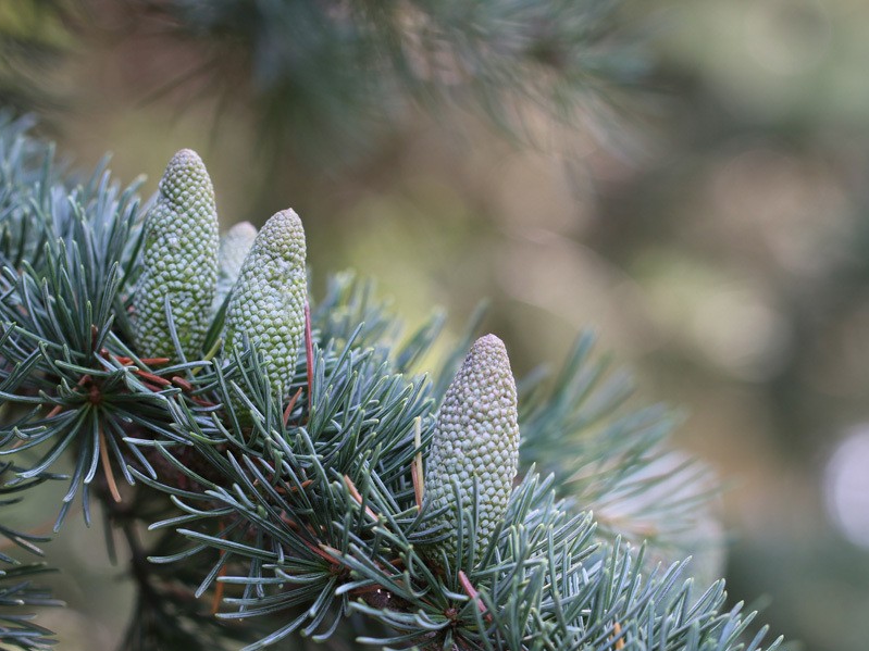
What length does the green pine cone located at 476,443 have? Reply in plain English.
Answer:
Best guess, 4.2 centimetres.
Determine the physical width of the green pine cone located at 476,443. Reply in plain English.
Answer:
Something like 1.6 centimetres.
Let me know the depth of the green pine cone located at 476,443. Reply in plain English.
Answer:
The depth is 24.1 centimetres.
